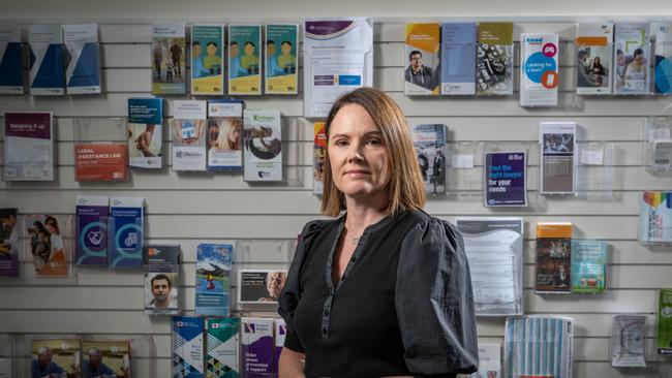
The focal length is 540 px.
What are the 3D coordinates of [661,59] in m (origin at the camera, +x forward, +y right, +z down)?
(2.81, 1.69, -0.67)

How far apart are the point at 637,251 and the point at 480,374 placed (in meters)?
1.06

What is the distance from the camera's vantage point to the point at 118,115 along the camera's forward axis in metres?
2.96

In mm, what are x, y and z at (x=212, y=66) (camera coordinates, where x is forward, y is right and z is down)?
(2877, -655, -650)

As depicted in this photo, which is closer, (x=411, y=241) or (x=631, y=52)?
(x=411, y=241)

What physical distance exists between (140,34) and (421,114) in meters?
1.57

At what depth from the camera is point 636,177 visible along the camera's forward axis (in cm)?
287

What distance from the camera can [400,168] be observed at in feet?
4.87

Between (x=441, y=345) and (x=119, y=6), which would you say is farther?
(x=119, y=6)

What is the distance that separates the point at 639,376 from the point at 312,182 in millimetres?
2016

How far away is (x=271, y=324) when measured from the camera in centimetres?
287

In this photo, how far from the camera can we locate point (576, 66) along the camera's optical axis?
2842mm

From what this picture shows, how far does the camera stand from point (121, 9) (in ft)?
9.71

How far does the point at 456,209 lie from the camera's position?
9.45 ft

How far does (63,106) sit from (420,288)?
8.12 feet

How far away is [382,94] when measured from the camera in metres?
1.52

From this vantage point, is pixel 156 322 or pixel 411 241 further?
pixel 156 322

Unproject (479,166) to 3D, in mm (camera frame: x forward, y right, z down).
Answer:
(2873, 758, -118)

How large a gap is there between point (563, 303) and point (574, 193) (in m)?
0.58

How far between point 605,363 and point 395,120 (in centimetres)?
219

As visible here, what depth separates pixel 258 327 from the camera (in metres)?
2.88
